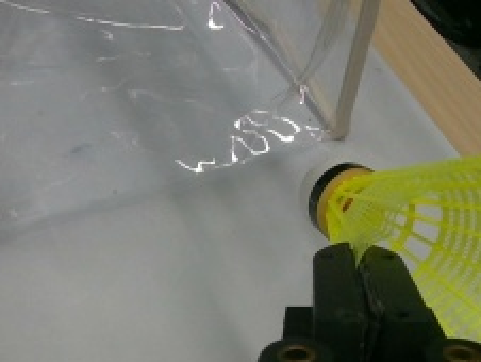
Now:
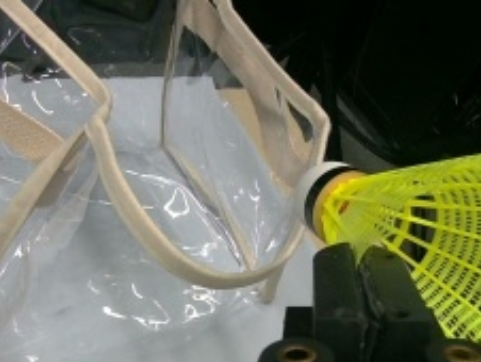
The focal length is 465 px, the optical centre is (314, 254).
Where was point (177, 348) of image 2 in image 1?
[228, 192]
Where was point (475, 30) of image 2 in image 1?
out of view
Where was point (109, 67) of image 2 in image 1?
out of view
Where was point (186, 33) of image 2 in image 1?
out of view
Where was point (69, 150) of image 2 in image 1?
out of view
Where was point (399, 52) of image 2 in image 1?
out of view
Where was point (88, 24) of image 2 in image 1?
out of view
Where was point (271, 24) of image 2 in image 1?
out of view
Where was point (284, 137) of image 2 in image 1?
out of view
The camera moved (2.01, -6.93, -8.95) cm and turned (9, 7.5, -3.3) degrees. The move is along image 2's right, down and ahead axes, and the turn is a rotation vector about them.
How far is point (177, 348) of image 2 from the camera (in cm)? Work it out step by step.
In image 1: (228, 192)
Lens distortion: small
With the camera's turn undone = (228, 192) rotated by (-9, -7.5, 3.3) degrees = (166, 258)
Parallax in y = 258 − 348 = -90 px
Pixels from centre = 258 − 254 = 4 px
Depth = (focal length × move down − pixels from centre × move ahead) / parallax = (465 × (-6.93) − 4 × (-8.95)) / (-90) = (-3222.45 − (-35.8)) / (-90) = -3186.65 / (-90) = 35.4 cm
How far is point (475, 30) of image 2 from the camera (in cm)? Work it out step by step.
In image 1: out of view, so can't triangulate
Depth ≈ 145.1 cm
